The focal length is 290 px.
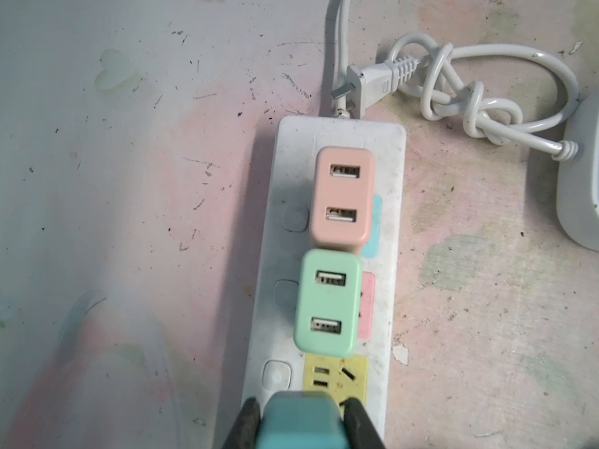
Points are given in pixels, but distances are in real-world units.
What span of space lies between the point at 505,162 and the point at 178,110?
0.767 ft

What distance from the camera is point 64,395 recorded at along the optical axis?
0.648ft

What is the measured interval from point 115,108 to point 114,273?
0.386 feet

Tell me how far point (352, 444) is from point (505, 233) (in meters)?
0.177

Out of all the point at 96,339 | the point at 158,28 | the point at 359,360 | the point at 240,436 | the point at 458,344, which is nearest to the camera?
the point at 240,436

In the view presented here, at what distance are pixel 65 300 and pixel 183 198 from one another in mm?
106

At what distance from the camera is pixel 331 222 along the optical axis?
125 mm

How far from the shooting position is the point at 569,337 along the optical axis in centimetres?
17.6

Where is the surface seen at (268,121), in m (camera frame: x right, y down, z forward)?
(-0.023, -0.069, 0.217)

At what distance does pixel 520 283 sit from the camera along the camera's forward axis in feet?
0.601

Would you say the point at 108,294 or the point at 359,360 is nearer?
the point at 359,360

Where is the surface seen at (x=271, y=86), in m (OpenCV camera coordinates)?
(-0.021, -0.095, 0.221)

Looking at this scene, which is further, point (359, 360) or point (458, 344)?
point (458, 344)

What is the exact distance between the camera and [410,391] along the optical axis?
178 millimetres

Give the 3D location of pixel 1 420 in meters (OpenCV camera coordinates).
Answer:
(-0.205, 0.126, 0.199)

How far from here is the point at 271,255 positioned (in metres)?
0.170

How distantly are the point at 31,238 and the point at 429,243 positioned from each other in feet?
0.932

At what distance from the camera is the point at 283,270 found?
16.8cm

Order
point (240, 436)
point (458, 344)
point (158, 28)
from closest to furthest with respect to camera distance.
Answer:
point (240, 436) < point (458, 344) < point (158, 28)

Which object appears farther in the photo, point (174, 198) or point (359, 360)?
point (174, 198)

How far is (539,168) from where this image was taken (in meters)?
0.194

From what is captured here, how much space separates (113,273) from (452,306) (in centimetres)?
23.0

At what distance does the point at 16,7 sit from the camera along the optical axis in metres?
0.254
